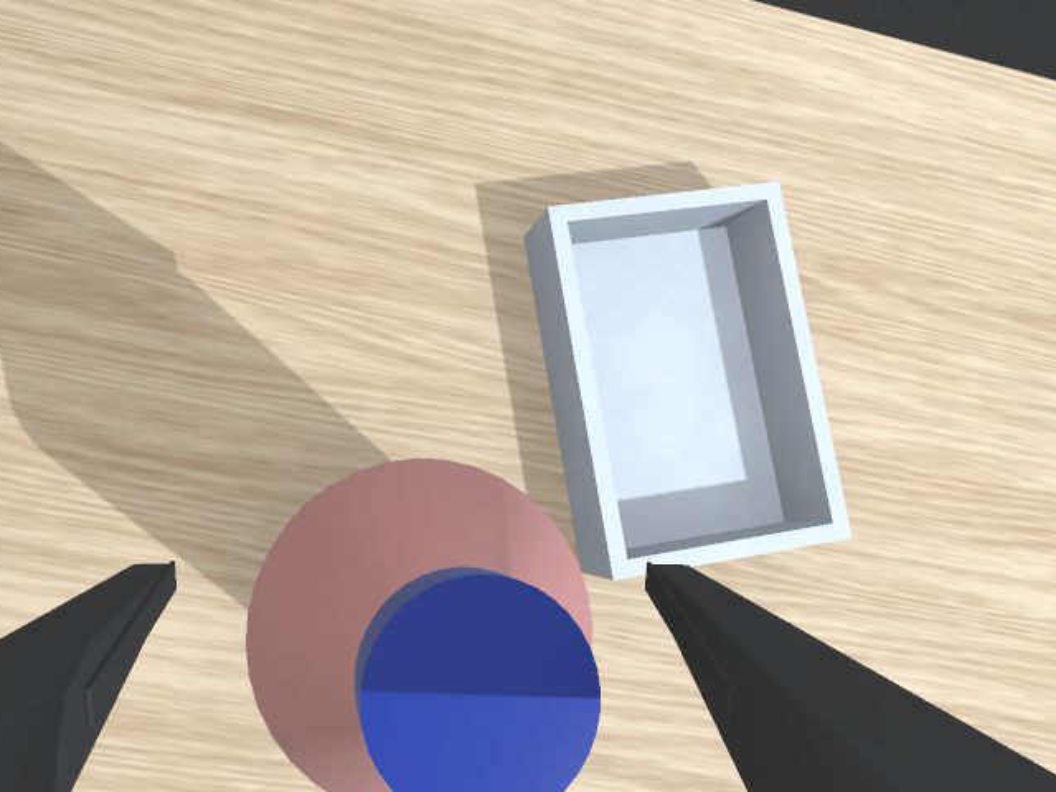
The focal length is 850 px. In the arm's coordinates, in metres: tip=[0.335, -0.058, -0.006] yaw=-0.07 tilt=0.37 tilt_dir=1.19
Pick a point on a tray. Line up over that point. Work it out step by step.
Tray: pixel (683, 380)
Going straight down, the gripper lands at: (385, 556)
Gap right in the picture ≈ 0.113 m
Gap up in the picture ≈ 0.055 m
Picture right, in the arm's axes = (cos(yaw), sin(yaw)) = (cos(-0.07), sin(-0.07)) = (0.998, -0.070)
Picture up, in the arm's axes = (-sin(yaw), cos(yaw)) = (0.070, 0.998)
Move = gap right × picture right + gap up × picture up = 0.113 × (0.998, -0.070) + 0.055 × (0.070, 0.998) = (0.117, 0.047) m
Goal = tip + move = (0.335, -0.058) + (0.117, 0.047) = (0.452, -0.011) m
Distance to move = √(0.117² + 0.047²) = 0.126 m
Already lined up (within 0.02 m)? 0.126 ≥ 0.02, so no
